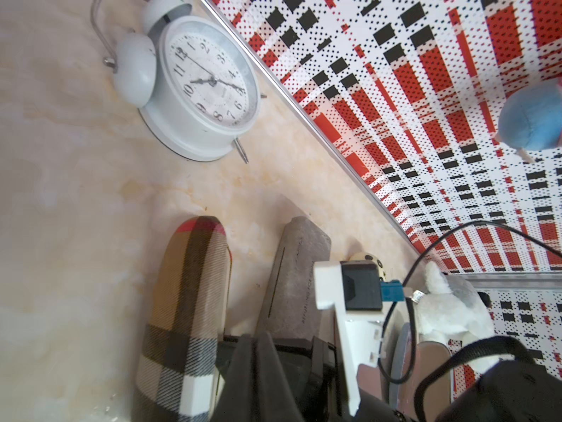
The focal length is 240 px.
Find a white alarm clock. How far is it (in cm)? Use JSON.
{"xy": [196, 99], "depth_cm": 20.6}
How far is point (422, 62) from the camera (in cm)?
33.2
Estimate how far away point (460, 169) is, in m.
0.46
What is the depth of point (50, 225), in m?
0.16
